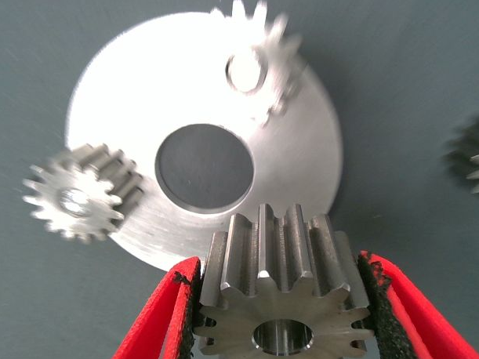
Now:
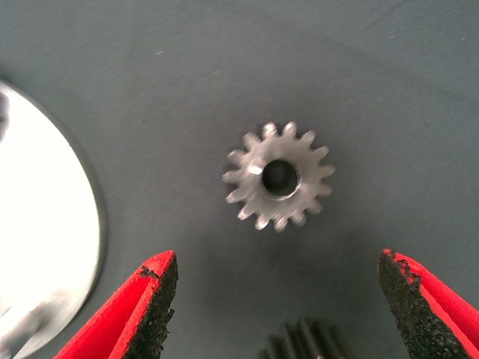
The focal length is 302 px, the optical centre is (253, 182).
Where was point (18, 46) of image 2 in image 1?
[314, 16]
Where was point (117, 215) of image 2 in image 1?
[350, 174]
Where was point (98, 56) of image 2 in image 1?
[379, 30]
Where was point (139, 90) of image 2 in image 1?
[405, 66]
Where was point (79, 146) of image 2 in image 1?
[339, 113]
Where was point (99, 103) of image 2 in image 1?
[366, 75]
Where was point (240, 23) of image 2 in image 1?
out of view
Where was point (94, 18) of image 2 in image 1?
out of view
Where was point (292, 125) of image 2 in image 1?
out of view
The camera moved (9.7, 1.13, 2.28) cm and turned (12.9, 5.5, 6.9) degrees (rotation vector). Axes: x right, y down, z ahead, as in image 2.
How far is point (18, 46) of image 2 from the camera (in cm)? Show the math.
Same point in image 1: (314, 16)
Lens distortion: small
Corrected for the turn = (314, 16) rotated by (-12.9, -5.5, -6.9) degrees = (266, 94)
Disparity in x = 266 − 18 = 248 px
Pixels from centre = 266 − 253 = 13 px
Depth = (focal length × move right − pixels from centre × move ahead) / disparity = (302 × 9.7 − 13 × 2.28) / 248 = (2929.4 − 29.64) / 248 = 2899.76 / 248 = 11.7 cm
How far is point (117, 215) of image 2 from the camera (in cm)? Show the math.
Same point in image 1: (350, 174)
Lens distortion: small
Corrected for the turn = (350, 174) rotated by (-12.9, -5.5, -6.9) degrees = (323, 232)
Disparity in x = 323 − 117 = 206 px
Pixels from centre = 323 − 253 = 70 px
Depth = (focal length × move right − pixels from centre × move ahead) / disparity = (302 × 9.7 − 70 × 2.28) / 206 = (2929.4 − 159.6) / 206 = 2769.8 / 206 = 13.4 cm
